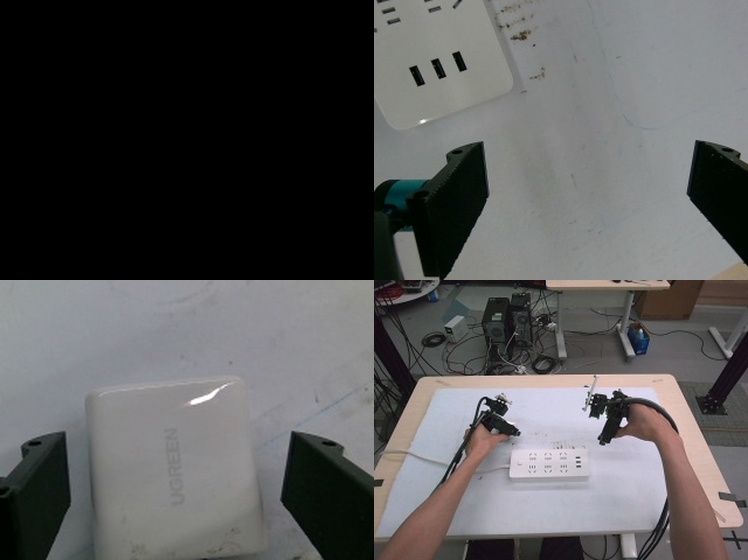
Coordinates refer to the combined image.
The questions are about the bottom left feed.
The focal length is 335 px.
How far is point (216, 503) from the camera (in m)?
0.091
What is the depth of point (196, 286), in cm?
12.6
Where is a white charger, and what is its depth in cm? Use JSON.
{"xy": [174, 480], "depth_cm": 9.2}
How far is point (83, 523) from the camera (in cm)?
11.3
